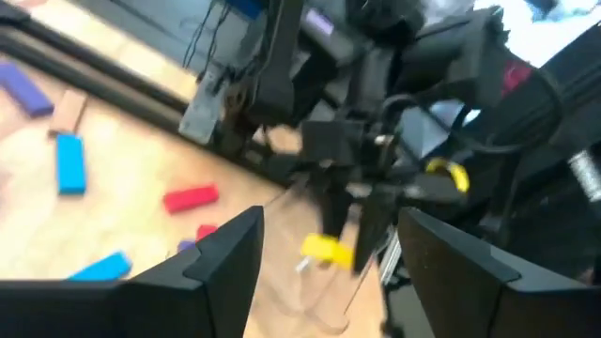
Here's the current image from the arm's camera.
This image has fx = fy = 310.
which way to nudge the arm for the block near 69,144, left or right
The block near 69,144? left.
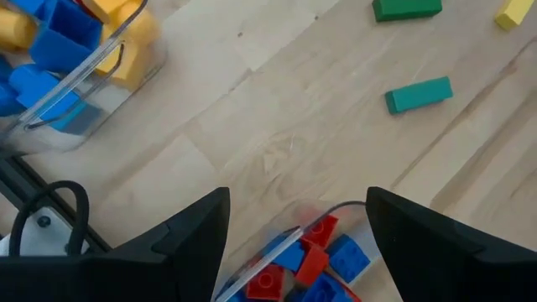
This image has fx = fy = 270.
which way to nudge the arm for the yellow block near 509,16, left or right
The yellow block near 509,16? right.
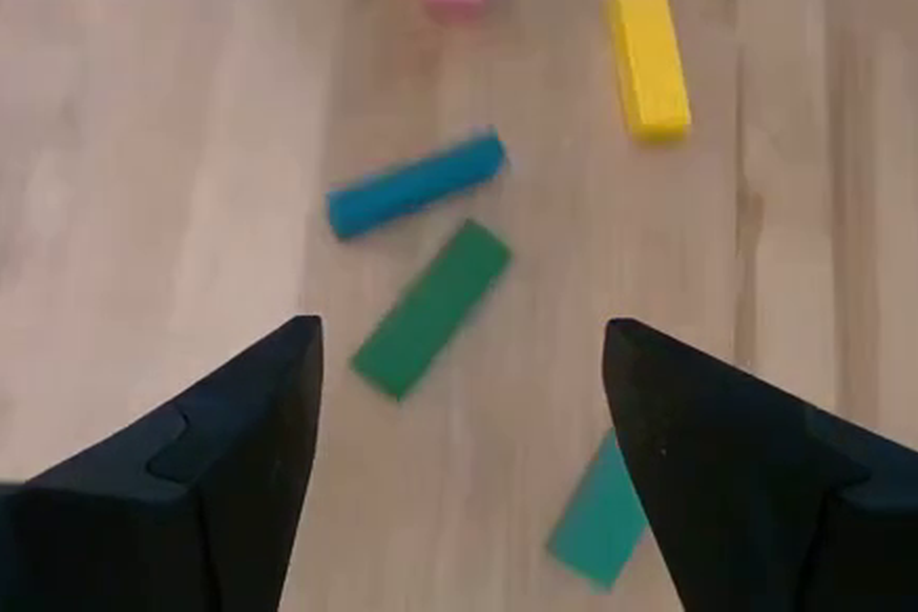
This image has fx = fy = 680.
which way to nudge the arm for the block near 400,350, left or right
The block near 400,350? left.
